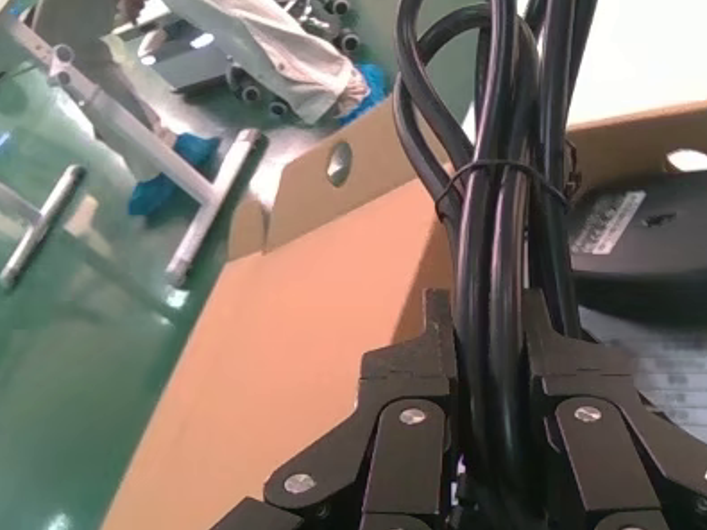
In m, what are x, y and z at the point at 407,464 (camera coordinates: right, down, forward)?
(0.008, 0.028, 0.108)

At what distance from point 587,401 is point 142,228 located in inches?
85.30

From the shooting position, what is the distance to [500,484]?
0.139m

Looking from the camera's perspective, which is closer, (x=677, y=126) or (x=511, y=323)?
(x=511, y=323)

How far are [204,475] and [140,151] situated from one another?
1.564 metres

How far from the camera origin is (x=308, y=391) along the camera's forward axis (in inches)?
12.50

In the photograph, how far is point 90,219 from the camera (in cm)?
244.4

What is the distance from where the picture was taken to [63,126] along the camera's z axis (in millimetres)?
3050

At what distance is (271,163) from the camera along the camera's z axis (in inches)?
80.26

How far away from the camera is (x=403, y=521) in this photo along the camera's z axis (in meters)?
0.096

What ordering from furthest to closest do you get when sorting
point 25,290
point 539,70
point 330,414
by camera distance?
point 25,290
point 330,414
point 539,70

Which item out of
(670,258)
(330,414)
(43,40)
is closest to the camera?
(670,258)

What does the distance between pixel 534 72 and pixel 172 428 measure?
315mm

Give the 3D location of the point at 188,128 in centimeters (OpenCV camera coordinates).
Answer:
(-46.7, -39.2, 233.9)

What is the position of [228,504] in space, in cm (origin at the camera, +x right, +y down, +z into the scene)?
(-5.1, 9.8, 32.0)

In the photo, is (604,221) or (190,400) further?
(190,400)

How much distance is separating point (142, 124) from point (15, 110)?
202.7 cm

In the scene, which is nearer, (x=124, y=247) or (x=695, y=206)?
(x=695, y=206)

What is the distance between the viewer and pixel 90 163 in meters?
2.681

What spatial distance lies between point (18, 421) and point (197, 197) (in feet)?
2.410

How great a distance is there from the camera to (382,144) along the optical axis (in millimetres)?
368

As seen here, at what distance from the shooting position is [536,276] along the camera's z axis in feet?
0.542

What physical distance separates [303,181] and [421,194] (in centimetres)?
11.6
